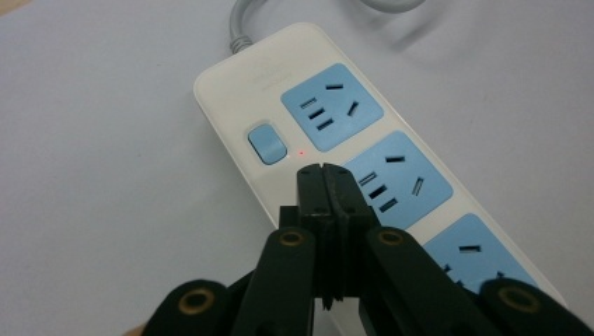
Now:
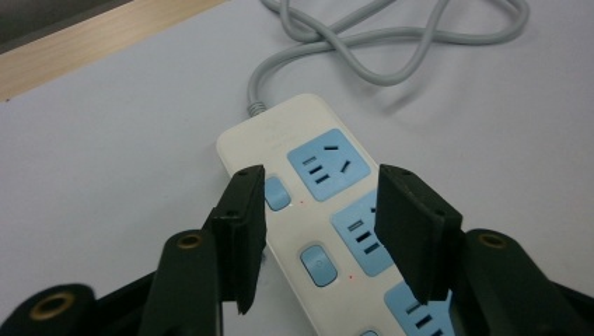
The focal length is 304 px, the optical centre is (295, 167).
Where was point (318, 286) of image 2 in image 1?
hidden
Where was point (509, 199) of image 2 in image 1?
[541, 144]
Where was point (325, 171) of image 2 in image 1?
[328, 115]
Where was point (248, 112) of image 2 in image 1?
[231, 50]
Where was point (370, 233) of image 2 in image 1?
[386, 187]
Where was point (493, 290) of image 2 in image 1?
on the gripper
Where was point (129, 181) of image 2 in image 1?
[95, 138]
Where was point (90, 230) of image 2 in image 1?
[52, 197]
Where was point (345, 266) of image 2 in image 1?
hidden
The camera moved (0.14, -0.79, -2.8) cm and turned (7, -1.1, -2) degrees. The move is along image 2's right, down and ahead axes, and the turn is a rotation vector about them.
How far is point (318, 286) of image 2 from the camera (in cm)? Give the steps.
Same point in image 1: hidden, so can't triangulate
Estimated depth ≈ 13.5 cm
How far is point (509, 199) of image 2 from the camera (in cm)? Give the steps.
Same point in image 1: (541, 144)
Lens distortion: small
With the camera's turn undone = (541, 144) rotated by (-7, 1.1, 2) degrees = (551, 190)
Parallax in x = 551 − 509 = 42 px
Pixels from centre = 551 − 295 = 256 px
Depth = (focal length × move right − pixels from centre × move ahead) ÷ parallax = (304 × 0.14 − 256 × (-2.8)) ÷ 42 = (42.56 − (-716.8)) ÷ 42 = 759.36 ÷ 42 = 18.1 cm
